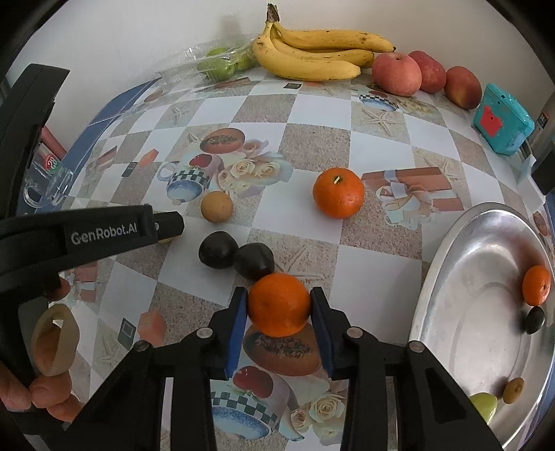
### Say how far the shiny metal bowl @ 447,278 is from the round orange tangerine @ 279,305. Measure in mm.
126 mm.

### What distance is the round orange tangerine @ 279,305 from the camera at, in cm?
10.5 cm.

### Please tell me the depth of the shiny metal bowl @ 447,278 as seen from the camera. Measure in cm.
11.8 cm.

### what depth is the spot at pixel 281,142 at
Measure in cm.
19.2 cm.

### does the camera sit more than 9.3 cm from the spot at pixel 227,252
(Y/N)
Y.

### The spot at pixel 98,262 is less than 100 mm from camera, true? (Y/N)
N.

